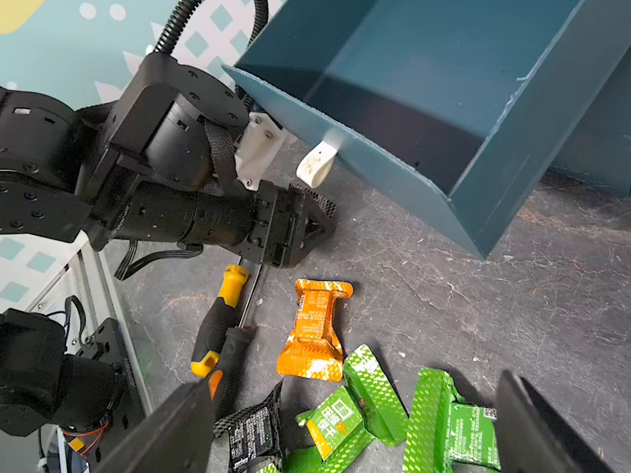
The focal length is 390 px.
Question: What's the left/right, up/down, in/out move that gets the jaws onto the teal drawer at 579,58?
Answer: Estimate: 8.8 cm to the right, 6.5 cm up and 9.2 cm forward.

